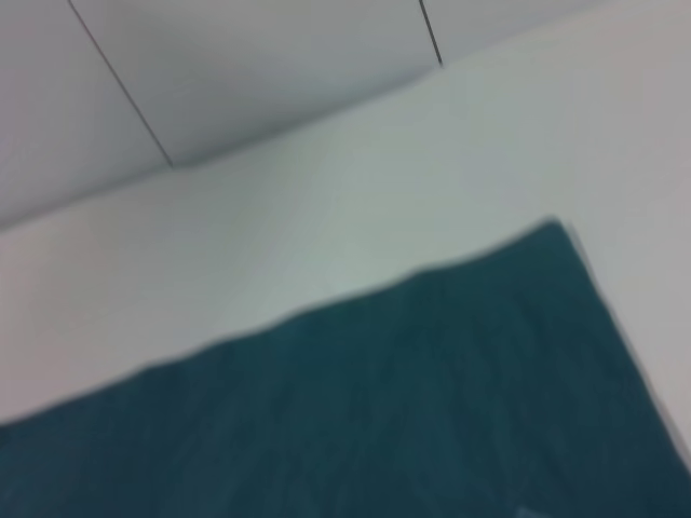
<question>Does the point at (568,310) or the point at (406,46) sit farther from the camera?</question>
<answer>point at (406,46)</answer>
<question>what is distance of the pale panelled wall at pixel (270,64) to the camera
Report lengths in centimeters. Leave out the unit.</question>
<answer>82.4</answer>
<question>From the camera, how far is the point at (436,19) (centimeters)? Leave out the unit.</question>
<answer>78.6</answer>
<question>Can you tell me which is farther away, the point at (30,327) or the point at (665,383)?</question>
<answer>point at (30,327)</answer>
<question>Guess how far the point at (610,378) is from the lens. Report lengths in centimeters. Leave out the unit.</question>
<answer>36.8</answer>
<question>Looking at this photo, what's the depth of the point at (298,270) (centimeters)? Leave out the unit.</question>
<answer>58.8</answer>
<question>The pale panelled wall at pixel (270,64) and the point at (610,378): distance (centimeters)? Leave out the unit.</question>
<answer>60.5</answer>
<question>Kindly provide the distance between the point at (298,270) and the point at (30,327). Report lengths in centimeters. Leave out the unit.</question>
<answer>33.0</answer>
